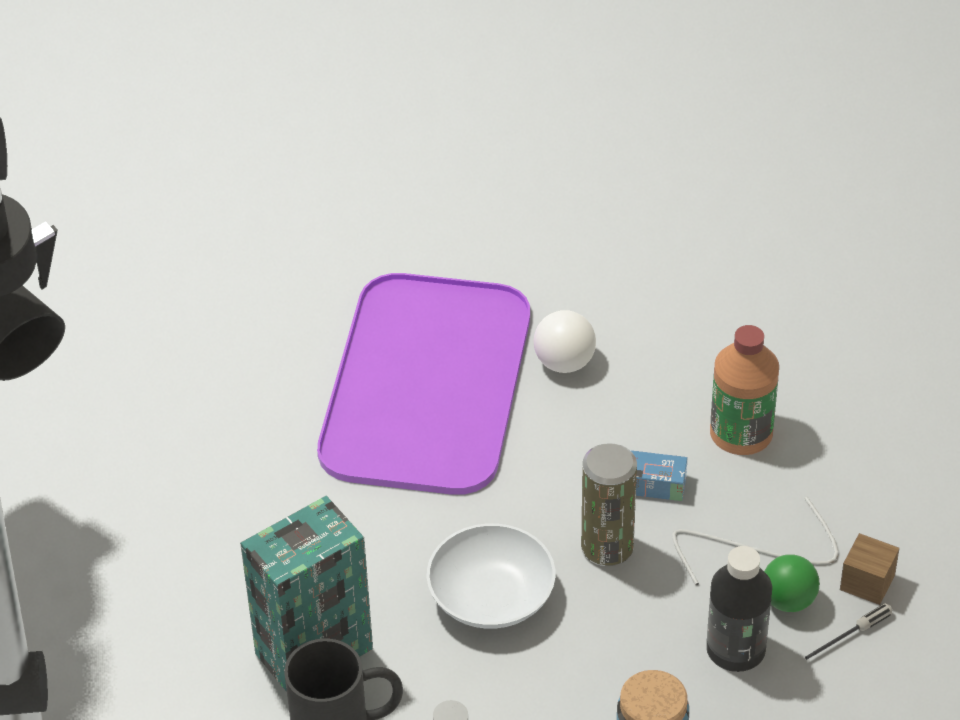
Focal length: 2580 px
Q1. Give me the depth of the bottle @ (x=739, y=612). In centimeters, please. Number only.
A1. 242

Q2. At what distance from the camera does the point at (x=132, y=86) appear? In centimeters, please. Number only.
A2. 310

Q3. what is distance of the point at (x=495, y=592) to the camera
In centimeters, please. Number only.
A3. 256

